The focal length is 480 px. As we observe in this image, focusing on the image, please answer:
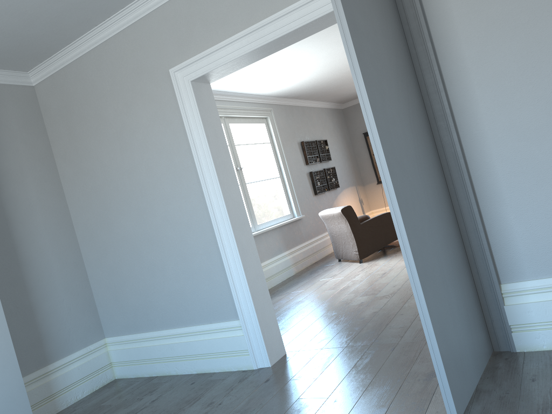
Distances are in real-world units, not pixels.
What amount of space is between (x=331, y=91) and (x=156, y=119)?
5531 millimetres

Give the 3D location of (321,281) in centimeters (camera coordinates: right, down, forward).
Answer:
(56, 96, 590)

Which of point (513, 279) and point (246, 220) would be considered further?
point (246, 220)

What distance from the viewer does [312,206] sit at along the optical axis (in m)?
8.13

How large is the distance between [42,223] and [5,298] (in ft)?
2.21

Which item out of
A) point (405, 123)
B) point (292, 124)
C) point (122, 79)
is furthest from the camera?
point (292, 124)

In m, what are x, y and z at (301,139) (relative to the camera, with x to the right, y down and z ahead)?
(0.45, -1.13, 8.37)

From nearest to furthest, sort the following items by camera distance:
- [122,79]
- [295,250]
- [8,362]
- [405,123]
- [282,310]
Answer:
1. [405,123]
2. [8,362]
3. [122,79]
4. [282,310]
5. [295,250]

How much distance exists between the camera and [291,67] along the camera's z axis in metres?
6.27

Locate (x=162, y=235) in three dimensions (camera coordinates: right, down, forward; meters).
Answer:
(-0.88, 0.25, 3.69)

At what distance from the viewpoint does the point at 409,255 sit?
2006mm

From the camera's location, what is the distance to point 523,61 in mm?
2332

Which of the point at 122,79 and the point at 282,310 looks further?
the point at 282,310

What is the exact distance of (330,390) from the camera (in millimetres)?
2679

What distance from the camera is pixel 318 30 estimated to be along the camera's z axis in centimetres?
303

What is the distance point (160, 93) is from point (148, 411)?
7.21ft

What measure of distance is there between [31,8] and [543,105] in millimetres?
3098

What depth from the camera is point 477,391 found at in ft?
7.26

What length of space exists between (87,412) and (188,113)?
228cm

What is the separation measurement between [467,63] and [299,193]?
5451 millimetres

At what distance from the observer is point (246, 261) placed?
338 centimetres

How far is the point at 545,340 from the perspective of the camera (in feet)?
7.94

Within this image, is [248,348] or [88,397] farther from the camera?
[88,397]
